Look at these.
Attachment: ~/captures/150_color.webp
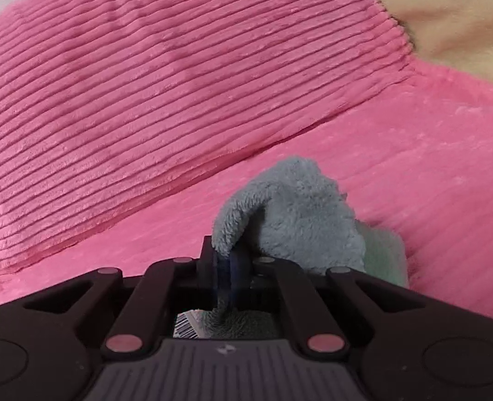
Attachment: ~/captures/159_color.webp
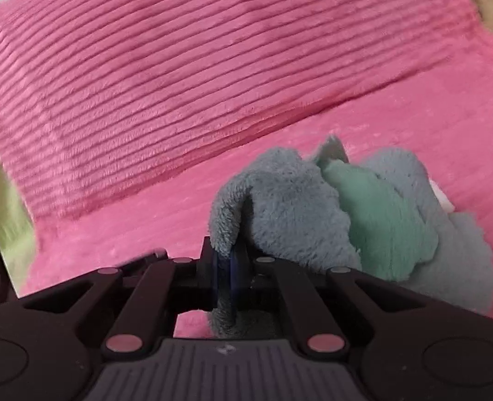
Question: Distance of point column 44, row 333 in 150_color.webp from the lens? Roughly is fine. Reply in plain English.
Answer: Maybe 0.06 m.

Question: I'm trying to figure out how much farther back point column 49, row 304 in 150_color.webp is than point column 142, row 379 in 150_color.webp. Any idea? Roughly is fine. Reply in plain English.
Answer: About 0.02 m further away.

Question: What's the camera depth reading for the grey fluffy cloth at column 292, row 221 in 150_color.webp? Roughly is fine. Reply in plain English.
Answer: It's about 0.12 m away.

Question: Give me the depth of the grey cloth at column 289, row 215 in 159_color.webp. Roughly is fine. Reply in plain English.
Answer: About 0.11 m.

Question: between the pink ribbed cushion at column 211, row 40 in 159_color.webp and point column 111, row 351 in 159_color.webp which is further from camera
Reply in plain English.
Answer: It's the pink ribbed cushion at column 211, row 40 in 159_color.webp.

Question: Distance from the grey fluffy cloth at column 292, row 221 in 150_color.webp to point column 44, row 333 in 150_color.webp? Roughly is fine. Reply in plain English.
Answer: Best guess: 0.09 m.

